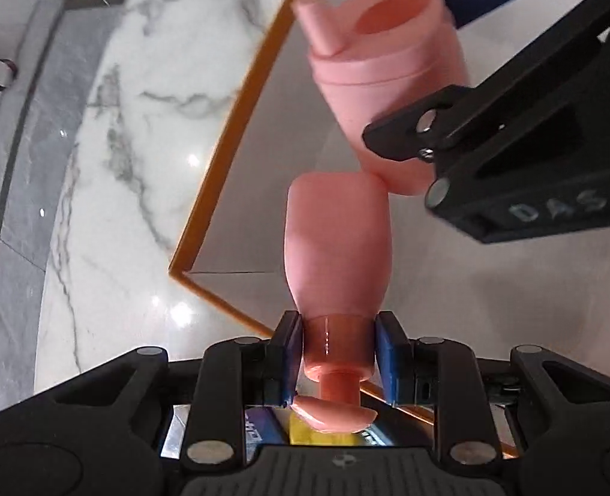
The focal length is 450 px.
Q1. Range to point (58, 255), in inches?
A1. 15.0 in

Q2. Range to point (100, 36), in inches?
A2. 38.2 in

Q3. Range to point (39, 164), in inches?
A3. 40.4 in

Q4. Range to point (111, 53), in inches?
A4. 14.5 in

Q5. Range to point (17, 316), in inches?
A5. 40.7 in

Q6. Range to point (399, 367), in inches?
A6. 4.1 in

